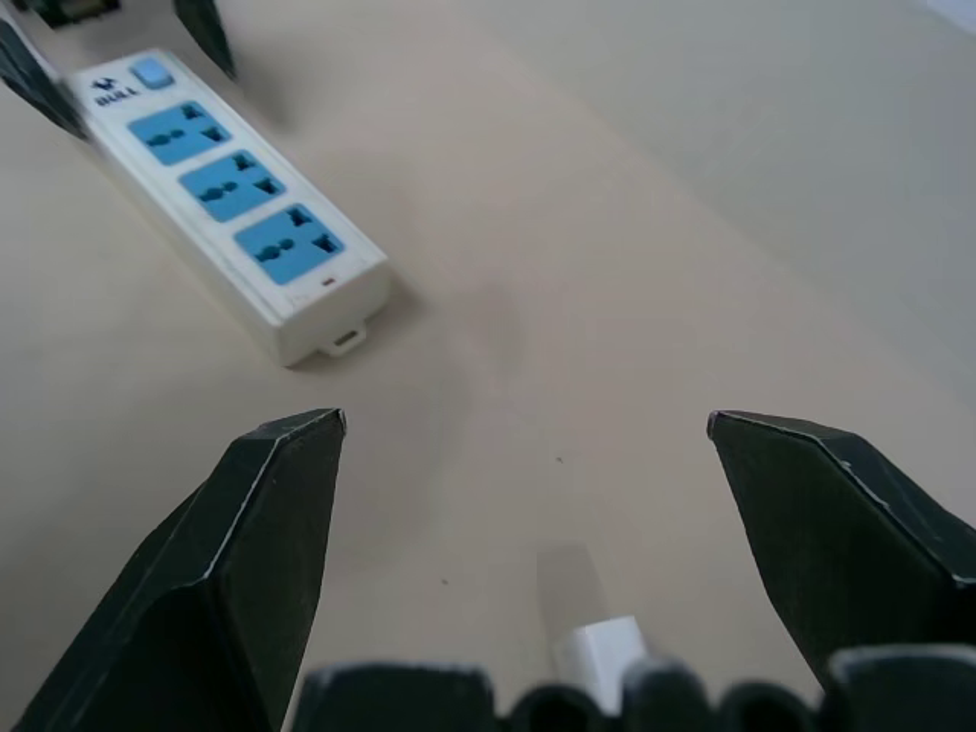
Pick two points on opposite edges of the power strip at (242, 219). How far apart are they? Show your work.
Actual span ≈ 18.2 cm
Opposite edges: (90, 67), (362, 339)
Span in pixels = √((362 - 90)² + (339 - 67)²) = 385 px
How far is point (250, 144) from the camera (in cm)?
27.2
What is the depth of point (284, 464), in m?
0.07
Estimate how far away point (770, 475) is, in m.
0.09
